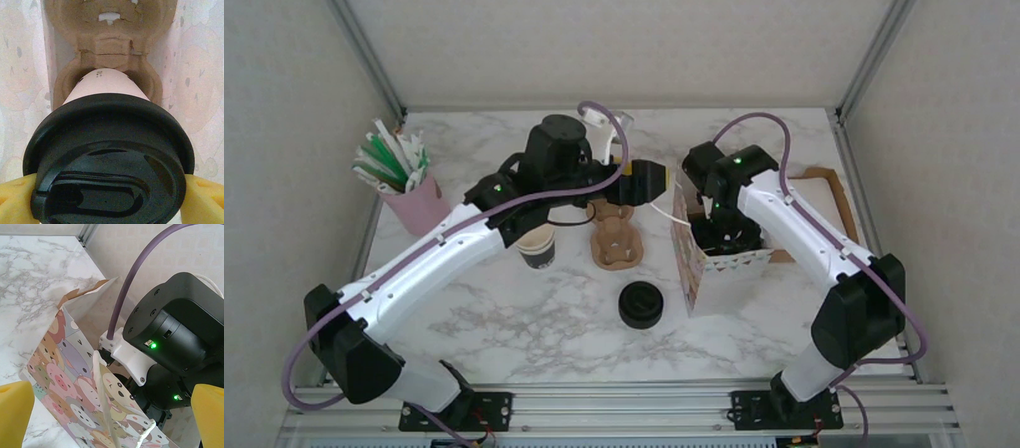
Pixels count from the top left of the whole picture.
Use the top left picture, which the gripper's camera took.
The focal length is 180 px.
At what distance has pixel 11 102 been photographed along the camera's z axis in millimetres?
134

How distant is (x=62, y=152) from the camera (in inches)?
2.61

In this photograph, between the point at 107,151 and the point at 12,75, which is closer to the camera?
the point at 107,151

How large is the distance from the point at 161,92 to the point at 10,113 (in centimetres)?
14.2

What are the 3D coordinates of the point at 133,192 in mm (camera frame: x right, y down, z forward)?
(9, 33, 75)

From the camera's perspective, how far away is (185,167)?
91 millimetres

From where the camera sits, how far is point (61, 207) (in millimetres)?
76

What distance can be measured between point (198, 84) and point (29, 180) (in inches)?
5.76

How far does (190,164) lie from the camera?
0.090 meters

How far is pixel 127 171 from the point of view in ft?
0.231

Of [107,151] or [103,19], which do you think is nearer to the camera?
[107,151]

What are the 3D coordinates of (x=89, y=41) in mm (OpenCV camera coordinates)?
(-21, -68, 175)

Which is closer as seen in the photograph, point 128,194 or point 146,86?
point 128,194

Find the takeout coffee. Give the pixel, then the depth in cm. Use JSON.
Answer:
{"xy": [109, 163], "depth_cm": 6.9}

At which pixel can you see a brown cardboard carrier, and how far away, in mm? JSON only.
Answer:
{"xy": [109, 42], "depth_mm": 175}

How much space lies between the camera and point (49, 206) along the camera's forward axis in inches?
2.94

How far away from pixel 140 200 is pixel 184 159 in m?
0.030

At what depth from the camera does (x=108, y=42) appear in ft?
0.573

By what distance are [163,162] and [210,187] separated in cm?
2.6
